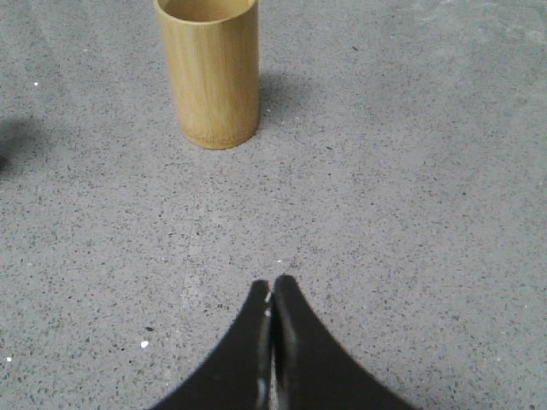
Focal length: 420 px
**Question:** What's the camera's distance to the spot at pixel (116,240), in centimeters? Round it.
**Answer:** approx. 34 centimeters

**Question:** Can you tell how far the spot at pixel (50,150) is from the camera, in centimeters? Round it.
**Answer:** approx. 40 centimeters

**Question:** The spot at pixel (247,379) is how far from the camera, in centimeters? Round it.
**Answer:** approx. 7 centimeters

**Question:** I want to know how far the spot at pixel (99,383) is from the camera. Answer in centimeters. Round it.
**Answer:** approx. 27 centimeters

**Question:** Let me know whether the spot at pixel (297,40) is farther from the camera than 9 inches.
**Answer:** yep

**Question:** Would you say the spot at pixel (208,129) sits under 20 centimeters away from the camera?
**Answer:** nope

